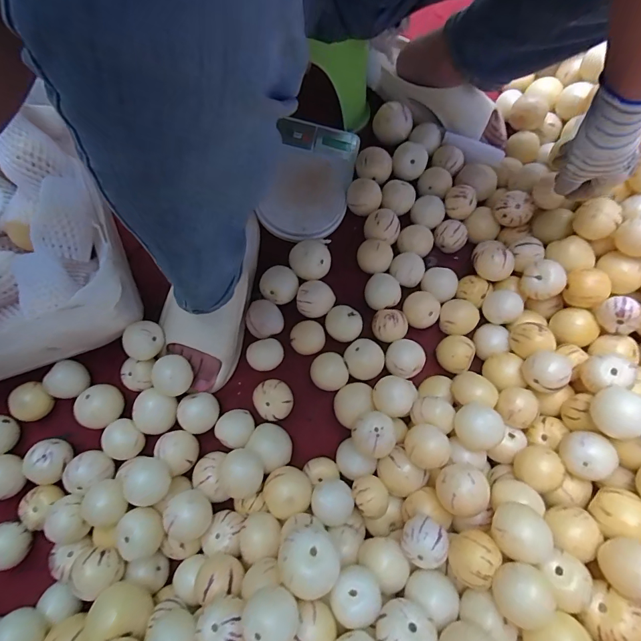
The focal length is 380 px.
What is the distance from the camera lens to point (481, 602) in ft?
1.295

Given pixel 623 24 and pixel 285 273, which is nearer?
pixel 623 24

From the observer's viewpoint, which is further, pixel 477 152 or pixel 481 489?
pixel 477 152

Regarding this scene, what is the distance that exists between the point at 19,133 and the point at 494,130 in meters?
0.712

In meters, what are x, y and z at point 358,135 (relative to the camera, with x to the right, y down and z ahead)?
(0.066, -0.324, 0.669)

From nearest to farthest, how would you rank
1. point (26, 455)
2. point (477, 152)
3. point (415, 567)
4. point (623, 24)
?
point (623, 24)
point (415, 567)
point (26, 455)
point (477, 152)

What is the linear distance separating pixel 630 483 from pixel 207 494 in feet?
1.649

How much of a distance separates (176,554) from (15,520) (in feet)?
0.693

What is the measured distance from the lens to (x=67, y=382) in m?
0.498

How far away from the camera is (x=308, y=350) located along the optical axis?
1.864 ft

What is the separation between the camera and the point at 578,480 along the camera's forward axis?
1.538ft

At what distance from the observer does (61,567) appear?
1.472 feet

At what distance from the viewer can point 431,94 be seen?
2.123ft

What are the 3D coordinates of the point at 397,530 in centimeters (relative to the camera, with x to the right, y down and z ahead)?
(9.8, 27.1, 49.4)

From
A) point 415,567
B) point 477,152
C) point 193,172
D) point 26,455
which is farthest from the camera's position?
point 477,152

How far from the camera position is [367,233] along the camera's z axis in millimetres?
611

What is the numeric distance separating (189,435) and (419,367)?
0.338 m

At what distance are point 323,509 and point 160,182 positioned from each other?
1.379 ft

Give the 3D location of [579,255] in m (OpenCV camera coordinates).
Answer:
(0.377, -0.095, 0.568)

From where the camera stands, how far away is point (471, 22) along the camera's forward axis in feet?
1.749

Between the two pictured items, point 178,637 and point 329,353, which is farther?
point 329,353

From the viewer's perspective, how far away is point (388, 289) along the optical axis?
0.588 metres

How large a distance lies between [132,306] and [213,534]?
311 mm
